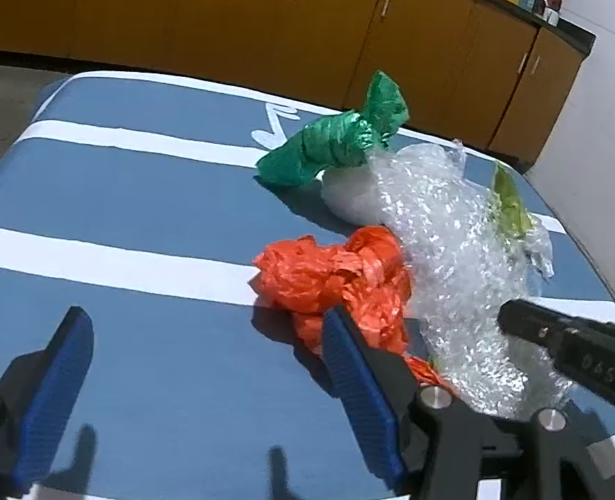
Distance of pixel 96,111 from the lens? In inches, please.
12.2 in
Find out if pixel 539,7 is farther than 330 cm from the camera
no
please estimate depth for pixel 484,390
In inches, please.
8.2 in
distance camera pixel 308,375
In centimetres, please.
19.7 cm
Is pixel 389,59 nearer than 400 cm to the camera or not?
yes
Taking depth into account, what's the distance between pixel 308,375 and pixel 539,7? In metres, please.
2.349 m
